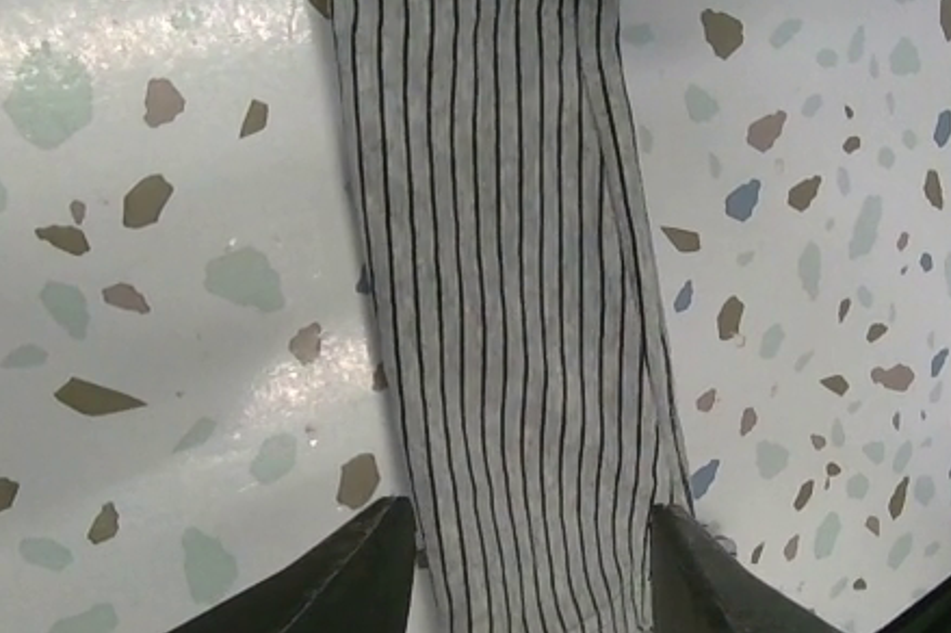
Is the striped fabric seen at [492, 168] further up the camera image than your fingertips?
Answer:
Yes
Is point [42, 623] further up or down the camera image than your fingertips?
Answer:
Down
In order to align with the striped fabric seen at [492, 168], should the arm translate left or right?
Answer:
Left
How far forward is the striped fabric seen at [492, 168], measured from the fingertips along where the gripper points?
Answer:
12.5 cm
